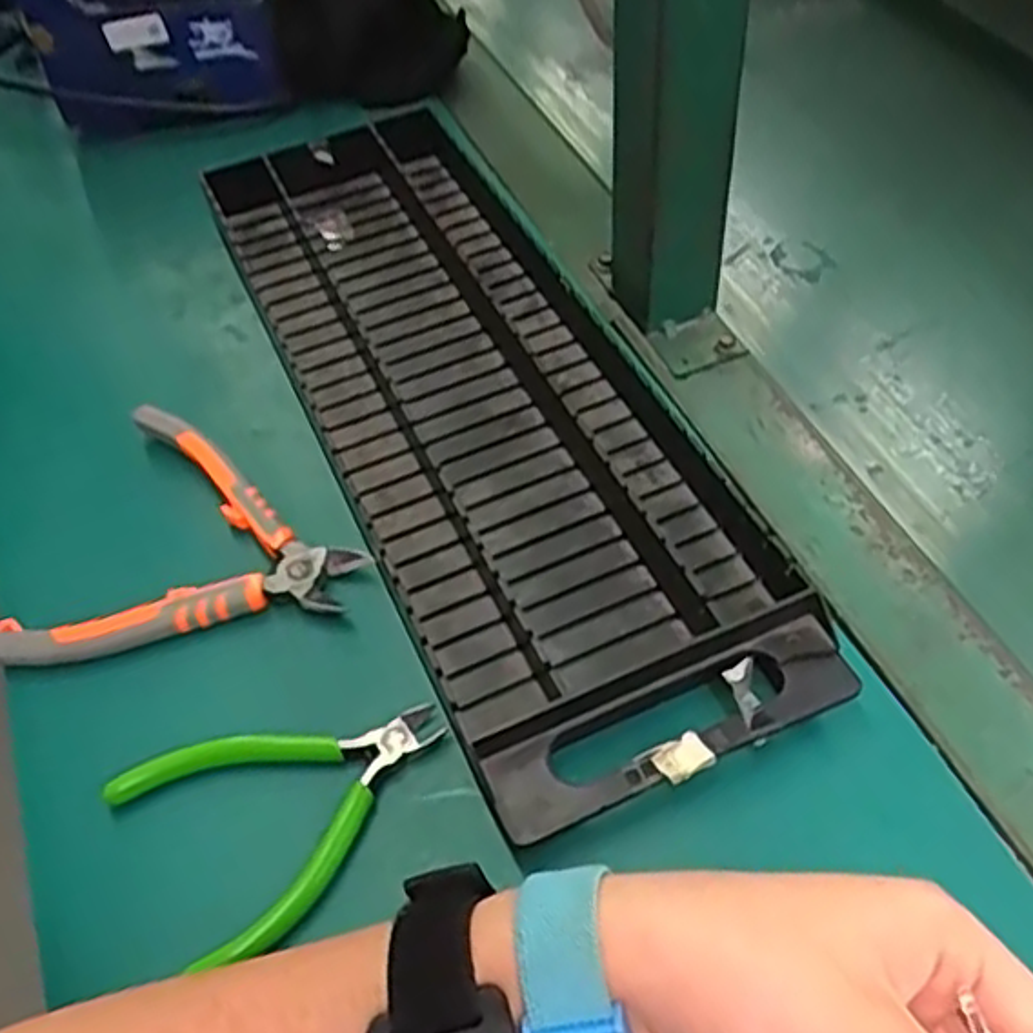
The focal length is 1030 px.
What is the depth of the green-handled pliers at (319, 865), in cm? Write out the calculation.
Opposite edges: (432, 704), (185, 971)
True span across the view ≈ 12.9 cm
Apparent span = √((432 − 185)² + (971 − 704)²) = 364 px
Distance from the camera = focal length × true span / apparent span = 1030 × 12.9 / 364 = 36.5 cm
